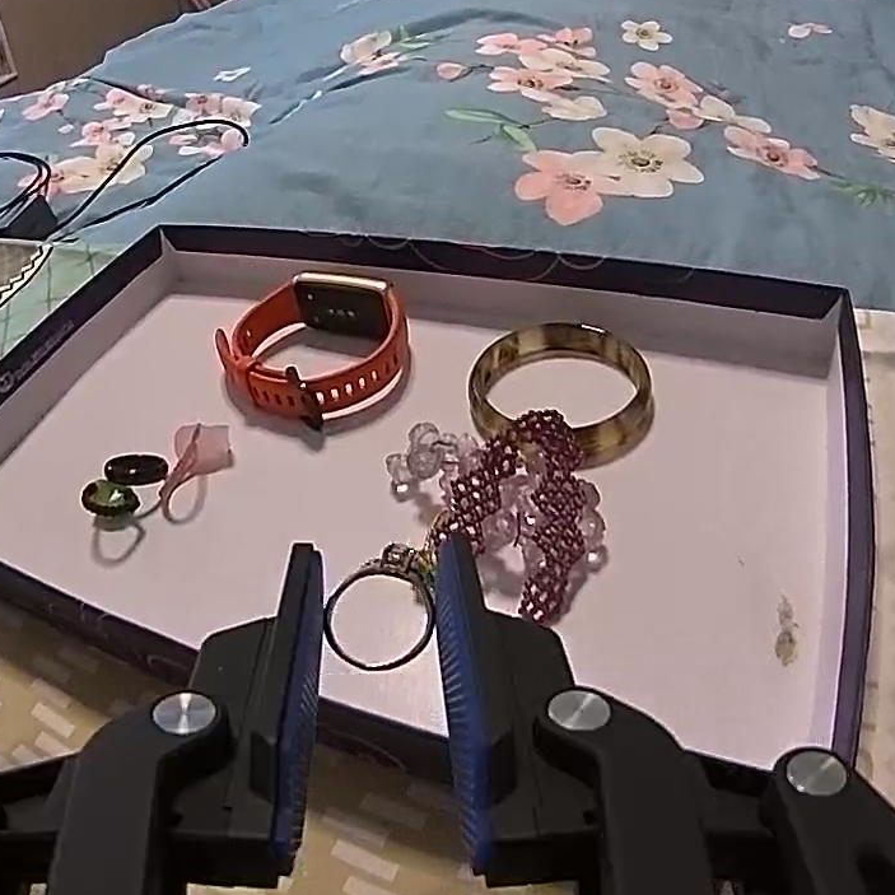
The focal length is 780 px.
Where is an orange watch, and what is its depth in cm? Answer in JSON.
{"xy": [344, 306], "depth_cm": 29.9}
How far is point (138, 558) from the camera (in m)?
0.236
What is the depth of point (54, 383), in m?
0.307
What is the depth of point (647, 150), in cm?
54.5
